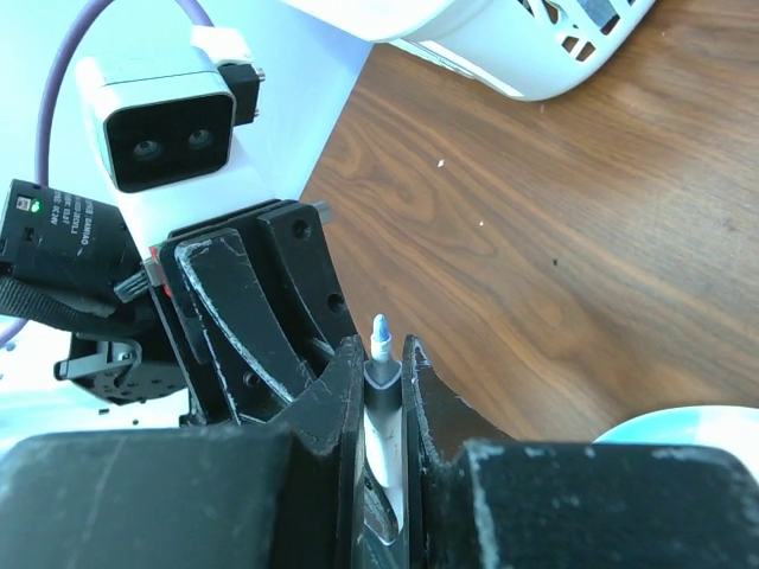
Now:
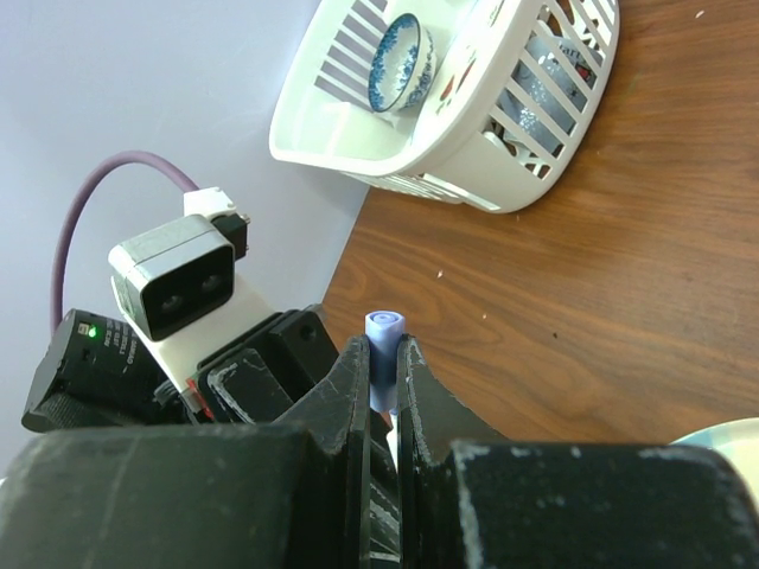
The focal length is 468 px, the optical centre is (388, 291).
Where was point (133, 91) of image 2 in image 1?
out of view
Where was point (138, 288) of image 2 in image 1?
moved
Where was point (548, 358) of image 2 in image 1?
[542, 286]
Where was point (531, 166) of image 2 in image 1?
[572, 42]
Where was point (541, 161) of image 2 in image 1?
[585, 37]
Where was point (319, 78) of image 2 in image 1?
out of view
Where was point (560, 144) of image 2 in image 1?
[615, 15]
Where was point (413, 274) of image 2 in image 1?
[411, 157]
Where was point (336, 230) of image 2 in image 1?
[333, 88]
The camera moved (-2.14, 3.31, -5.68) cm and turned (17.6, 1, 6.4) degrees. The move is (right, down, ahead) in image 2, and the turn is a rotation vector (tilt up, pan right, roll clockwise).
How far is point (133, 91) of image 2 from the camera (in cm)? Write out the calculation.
Match in image 1: out of view, so can't triangulate
Depth: about 54.9 cm
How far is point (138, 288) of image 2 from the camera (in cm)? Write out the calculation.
Match in image 1: it moved, so can't triangulate
Depth: about 16.9 cm
